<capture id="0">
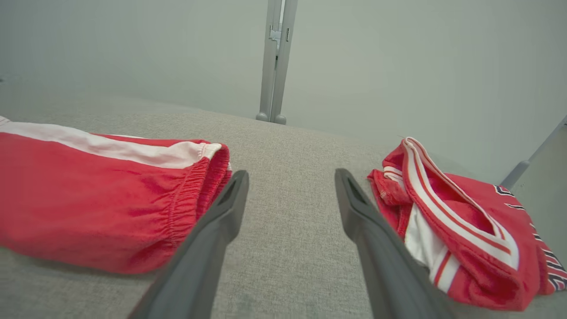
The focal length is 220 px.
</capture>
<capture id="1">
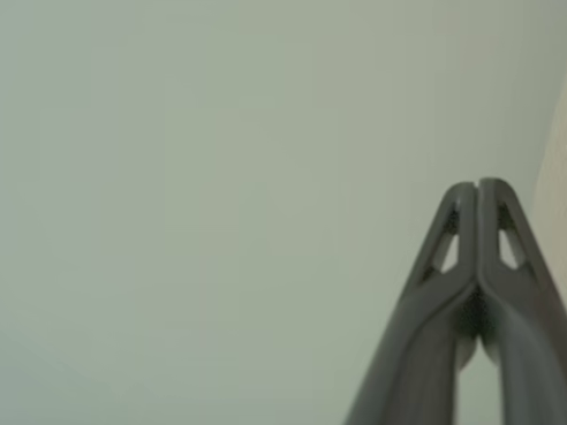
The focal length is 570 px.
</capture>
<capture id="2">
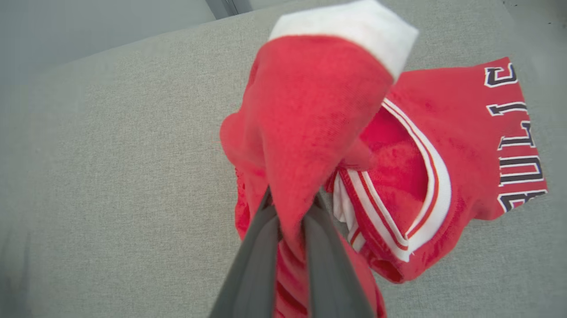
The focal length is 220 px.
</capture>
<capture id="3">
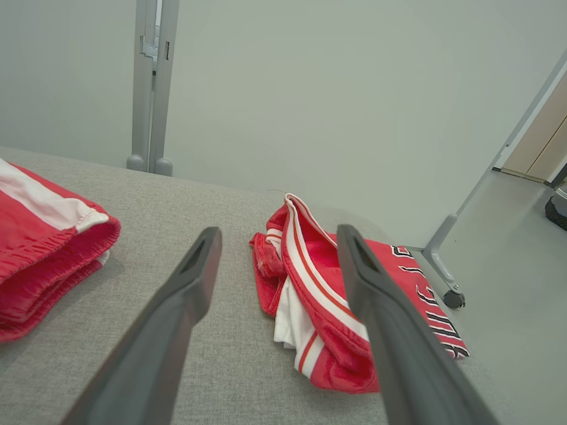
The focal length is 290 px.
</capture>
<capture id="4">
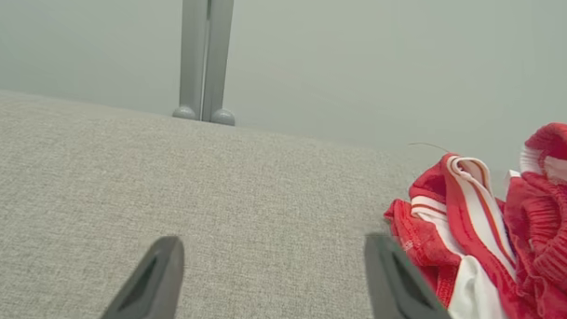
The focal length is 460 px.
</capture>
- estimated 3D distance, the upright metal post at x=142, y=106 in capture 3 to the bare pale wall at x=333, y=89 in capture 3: 0.432 meters
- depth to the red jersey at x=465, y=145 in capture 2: 0.180 meters
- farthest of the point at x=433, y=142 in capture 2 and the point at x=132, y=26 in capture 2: the point at x=132, y=26 in capture 2
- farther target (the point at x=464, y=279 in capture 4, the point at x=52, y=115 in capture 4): the point at x=52, y=115 in capture 4
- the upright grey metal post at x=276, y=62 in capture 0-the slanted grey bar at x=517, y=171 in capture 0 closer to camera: the upright grey metal post
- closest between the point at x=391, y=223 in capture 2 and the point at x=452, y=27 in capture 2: the point at x=391, y=223 in capture 2
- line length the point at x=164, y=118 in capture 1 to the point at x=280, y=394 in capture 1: 0.572 meters
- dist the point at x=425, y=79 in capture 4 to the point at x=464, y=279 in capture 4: 0.559 meters
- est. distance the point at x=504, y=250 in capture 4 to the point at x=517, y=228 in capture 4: 0.020 meters
